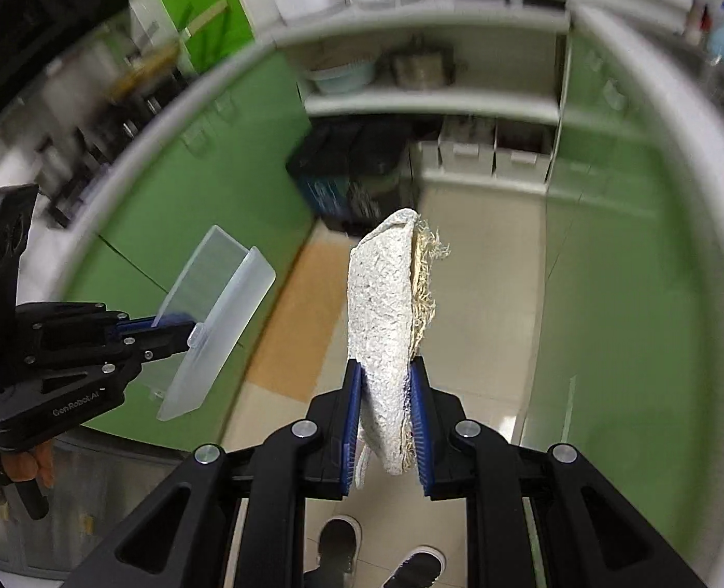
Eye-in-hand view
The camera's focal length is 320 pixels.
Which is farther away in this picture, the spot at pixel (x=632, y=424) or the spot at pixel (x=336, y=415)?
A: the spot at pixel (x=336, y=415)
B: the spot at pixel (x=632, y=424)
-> B
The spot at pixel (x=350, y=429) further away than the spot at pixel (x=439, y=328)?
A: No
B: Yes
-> A
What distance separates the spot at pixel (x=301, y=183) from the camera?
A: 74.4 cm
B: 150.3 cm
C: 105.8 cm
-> C
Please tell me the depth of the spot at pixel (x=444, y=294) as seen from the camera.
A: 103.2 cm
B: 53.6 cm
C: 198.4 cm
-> A
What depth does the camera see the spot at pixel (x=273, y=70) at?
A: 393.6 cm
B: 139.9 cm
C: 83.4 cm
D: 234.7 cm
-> C
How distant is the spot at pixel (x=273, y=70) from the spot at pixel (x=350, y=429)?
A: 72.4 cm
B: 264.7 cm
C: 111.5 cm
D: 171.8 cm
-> C
